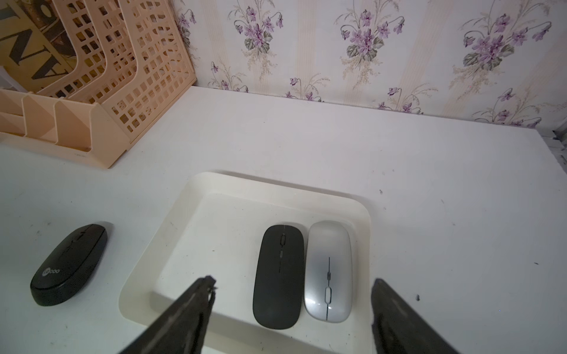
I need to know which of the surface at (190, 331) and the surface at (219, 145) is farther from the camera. the surface at (219, 145)
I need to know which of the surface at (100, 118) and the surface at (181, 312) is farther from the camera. the surface at (100, 118)
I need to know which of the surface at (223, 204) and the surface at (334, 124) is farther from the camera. the surface at (334, 124)
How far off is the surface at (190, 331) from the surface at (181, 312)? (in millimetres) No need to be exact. 8mm
